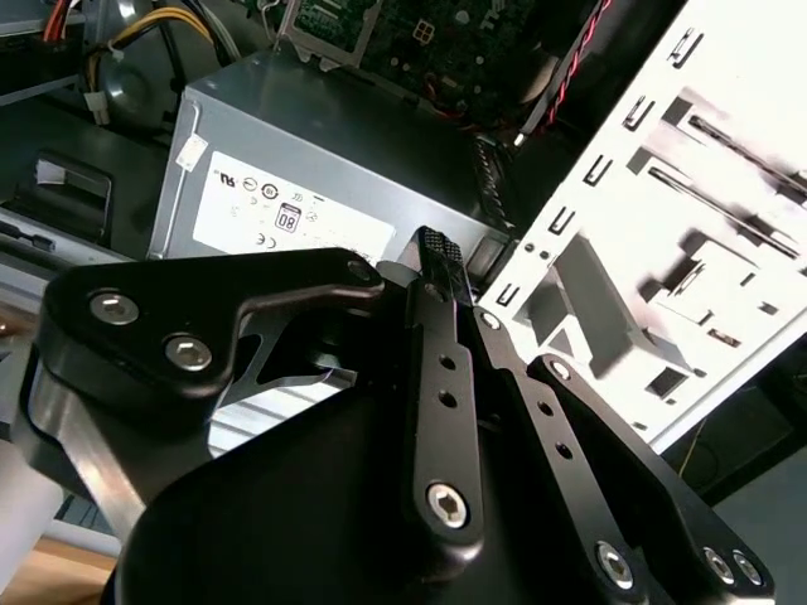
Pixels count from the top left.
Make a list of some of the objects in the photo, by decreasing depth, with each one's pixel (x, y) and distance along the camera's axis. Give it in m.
- white metal panel: [731, 59], 0.313 m
- green circuit board: [453, 54], 0.297 m
- yellow black cable: [139, 28], 0.252 m
- gray power supply: [271, 151], 0.193 m

